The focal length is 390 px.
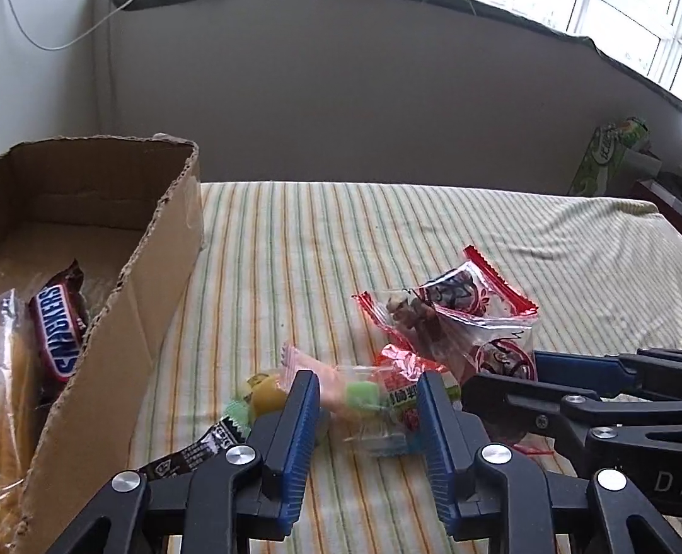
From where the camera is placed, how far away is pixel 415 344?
176mm

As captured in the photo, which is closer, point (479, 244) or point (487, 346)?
point (487, 346)

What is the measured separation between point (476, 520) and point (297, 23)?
68.5 cm

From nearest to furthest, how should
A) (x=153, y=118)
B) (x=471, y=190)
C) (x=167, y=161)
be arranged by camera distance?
(x=167, y=161) < (x=471, y=190) < (x=153, y=118)

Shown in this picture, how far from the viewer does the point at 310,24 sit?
0.553 m

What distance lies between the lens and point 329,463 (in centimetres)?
14.3

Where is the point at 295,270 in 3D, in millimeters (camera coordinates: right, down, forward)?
(-26, -4, 224)

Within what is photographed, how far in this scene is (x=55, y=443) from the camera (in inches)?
2.89

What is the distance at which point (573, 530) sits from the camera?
5.8cm

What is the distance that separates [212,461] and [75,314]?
0.365ft

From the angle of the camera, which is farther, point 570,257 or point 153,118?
point 153,118

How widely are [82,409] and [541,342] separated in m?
0.226

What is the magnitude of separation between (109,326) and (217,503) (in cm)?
7.1

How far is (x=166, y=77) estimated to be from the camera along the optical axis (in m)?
0.566

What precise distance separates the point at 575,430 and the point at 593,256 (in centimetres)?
25.4

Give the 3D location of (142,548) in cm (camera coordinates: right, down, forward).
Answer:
(-4.0, 5.2, 5.4)

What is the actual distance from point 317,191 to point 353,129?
464 millimetres

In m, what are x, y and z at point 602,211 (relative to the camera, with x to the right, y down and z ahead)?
(0.287, -0.074, 0.354)

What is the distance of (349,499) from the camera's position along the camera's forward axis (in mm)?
132

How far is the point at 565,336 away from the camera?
21.2 centimetres

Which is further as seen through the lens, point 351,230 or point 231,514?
point 351,230

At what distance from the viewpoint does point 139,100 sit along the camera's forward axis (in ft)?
1.914

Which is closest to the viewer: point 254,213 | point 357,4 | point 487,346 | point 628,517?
point 628,517
